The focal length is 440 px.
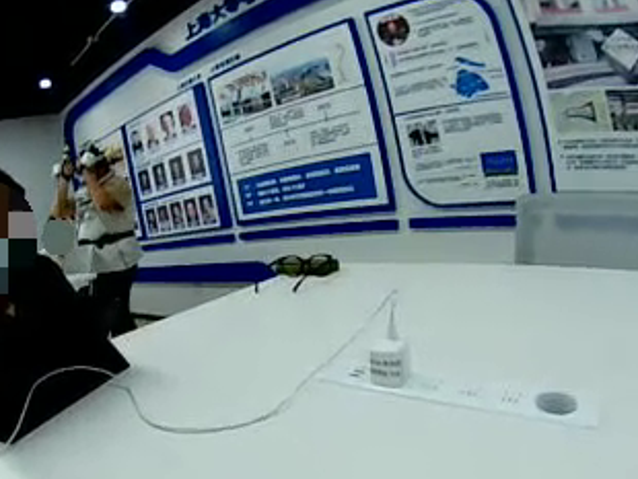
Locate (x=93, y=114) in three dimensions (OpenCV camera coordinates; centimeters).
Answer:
(-212.1, -133.8, 375.5)

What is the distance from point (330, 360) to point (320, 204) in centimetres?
211.9

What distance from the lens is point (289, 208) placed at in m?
2.724

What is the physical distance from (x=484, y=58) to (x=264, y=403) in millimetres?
1992

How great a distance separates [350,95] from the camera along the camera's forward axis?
7.557 ft

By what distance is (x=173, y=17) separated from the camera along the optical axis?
2899mm

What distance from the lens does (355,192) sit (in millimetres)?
2432

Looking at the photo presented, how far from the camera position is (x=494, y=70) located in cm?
183.6

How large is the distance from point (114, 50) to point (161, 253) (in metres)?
1.965

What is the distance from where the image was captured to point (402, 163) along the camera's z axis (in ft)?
7.319

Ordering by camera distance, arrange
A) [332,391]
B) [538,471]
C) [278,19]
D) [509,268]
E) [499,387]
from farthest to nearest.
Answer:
[278,19] > [509,268] > [332,391] > [499,387] > [538,471]

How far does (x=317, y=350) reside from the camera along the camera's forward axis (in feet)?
1.744

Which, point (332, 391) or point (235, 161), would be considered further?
point (235, 161)

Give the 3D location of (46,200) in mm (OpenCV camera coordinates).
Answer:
(-2884, -533, 4008)

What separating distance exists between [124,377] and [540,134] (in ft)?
6.405

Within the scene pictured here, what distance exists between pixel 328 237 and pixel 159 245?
1.735 metres

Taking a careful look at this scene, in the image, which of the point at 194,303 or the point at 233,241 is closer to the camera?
the point at 233,241

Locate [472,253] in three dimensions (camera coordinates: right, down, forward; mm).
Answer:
(787, 45, 2117)

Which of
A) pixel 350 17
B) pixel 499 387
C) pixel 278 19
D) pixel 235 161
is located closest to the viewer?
pixel 499 387

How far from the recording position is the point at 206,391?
43.9 cm

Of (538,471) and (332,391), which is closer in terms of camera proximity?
(538,471)

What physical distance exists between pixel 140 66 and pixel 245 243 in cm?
178.2

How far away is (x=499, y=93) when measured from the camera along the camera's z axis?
6.093 feet
